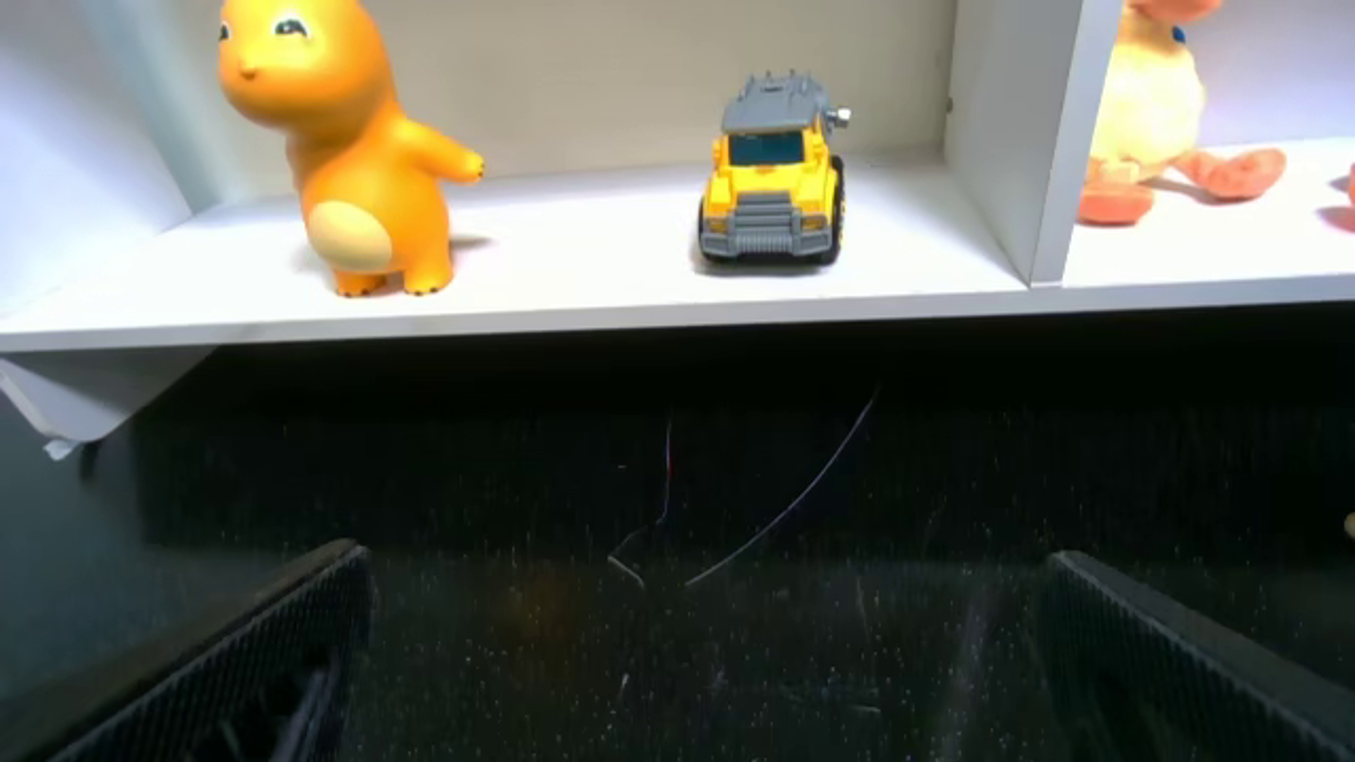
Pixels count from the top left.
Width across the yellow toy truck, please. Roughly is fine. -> 6 centimeters
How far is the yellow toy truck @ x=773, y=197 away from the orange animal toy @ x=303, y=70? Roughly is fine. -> 20 centimeters
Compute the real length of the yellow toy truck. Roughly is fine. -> 8 centimeters
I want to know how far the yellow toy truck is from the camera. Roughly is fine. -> 28 centimeters
